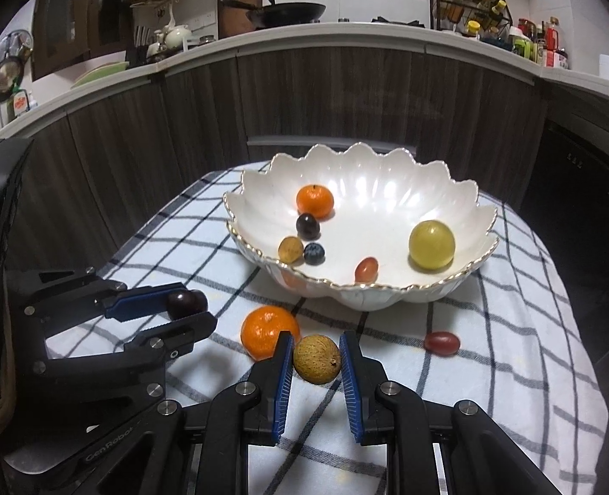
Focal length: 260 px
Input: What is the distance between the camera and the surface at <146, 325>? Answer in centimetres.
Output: Around 21.4 cm.
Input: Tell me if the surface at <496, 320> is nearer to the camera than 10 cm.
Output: No.
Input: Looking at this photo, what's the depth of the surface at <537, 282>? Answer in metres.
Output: Around 0.211 m.
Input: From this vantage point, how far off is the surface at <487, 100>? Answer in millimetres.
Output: Around 540 mm.
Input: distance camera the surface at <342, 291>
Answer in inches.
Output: Around 6.3 in.
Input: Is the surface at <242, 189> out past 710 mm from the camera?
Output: No.
